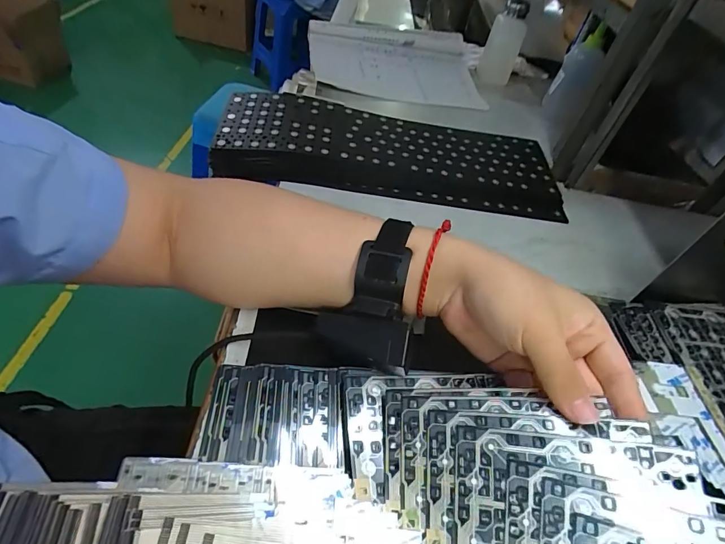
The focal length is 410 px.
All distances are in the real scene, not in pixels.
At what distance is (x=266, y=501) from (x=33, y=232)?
0.20 meters

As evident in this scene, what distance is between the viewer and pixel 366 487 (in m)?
0.23

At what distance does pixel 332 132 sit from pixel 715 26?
0.41 metres

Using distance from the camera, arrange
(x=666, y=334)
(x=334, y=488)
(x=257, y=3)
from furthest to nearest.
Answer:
1. (x=257, y=3)
2. (x=666, y=334)
3. (x=334, y=488)

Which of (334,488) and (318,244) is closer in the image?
(334,488)

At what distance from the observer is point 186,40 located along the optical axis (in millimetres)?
2306

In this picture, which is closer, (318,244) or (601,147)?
(318,244)

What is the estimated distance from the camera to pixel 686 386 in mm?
315

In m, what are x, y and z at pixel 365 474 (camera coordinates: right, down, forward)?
(0.001, 0.117, 0.235)

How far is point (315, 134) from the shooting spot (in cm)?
49.0

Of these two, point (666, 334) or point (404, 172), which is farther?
point (404, 172)

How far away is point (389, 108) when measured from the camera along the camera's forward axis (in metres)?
0.64

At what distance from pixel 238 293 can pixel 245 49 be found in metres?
2.24

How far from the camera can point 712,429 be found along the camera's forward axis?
0.956 ft

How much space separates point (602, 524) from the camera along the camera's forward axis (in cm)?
20.5

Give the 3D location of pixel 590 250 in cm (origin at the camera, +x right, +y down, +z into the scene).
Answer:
(27.6, -2.6, 49.1)

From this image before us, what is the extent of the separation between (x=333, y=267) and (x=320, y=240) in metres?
0.02

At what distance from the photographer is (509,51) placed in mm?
801

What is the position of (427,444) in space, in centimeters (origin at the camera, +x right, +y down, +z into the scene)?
(3.9, 10.4, 24.3)

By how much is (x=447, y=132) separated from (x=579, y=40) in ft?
1.27

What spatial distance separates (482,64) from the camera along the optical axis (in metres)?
0.84

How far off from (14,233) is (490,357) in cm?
29.8

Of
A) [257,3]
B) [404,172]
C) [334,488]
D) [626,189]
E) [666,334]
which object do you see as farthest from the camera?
[257,3]
